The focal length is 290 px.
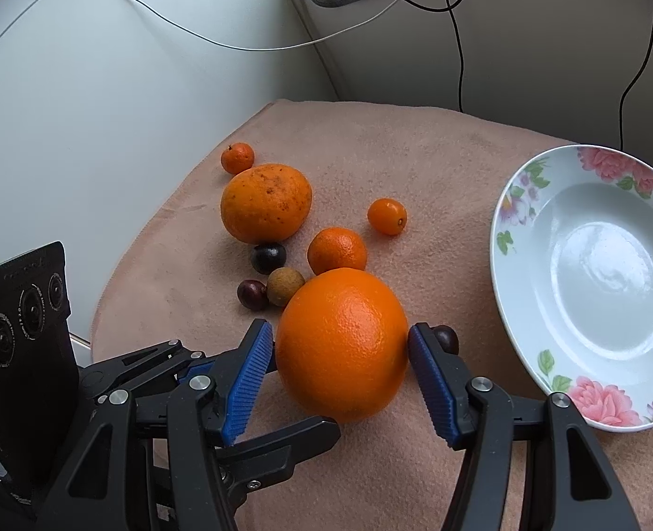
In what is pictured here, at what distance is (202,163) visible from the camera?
14.58 inches

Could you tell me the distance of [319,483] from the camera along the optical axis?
0.418 feet

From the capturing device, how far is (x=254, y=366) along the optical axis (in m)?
0.10

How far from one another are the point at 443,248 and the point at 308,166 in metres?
0.16

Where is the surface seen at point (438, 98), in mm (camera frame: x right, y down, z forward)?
(169, -251, 360)

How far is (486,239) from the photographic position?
16.4 centimetres

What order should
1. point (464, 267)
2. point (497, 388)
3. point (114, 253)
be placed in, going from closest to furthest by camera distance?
point (497, 388)
point (464, 267)
point (114, 253)

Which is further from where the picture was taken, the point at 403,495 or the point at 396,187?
the point at 396,187

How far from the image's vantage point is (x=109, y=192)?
285 millimetres

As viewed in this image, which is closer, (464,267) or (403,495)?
(403,495)

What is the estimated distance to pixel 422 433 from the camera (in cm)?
12.4

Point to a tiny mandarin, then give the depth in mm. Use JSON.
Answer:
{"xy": [237, 158], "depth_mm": 308}

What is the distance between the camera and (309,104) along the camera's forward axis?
351 mm

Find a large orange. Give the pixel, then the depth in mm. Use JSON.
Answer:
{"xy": [343, 343], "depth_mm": 109}

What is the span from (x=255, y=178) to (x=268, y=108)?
265mm

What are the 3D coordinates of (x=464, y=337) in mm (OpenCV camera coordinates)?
(75, 40, 142)

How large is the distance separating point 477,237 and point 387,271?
0.06 meters

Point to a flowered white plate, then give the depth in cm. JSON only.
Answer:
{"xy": [546, 201], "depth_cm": 13.7}

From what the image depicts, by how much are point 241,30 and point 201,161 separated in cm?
21.6

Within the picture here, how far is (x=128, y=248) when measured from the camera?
0.33 meters
